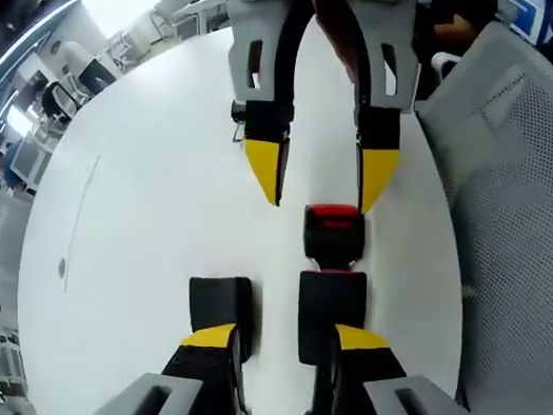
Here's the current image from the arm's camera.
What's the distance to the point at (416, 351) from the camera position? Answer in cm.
around 13.1 centimetres
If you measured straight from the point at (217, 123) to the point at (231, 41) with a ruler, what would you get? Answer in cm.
around 31.5 centimetres
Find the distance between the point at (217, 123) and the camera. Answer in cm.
around 28.4 centimetres
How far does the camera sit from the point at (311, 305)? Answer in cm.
around 14.3 centimetres
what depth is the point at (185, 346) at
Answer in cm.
around 7.3 centimetres
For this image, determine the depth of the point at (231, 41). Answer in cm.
around 41.9 centimetres
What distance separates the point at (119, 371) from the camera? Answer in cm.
around 17.3 centimetres
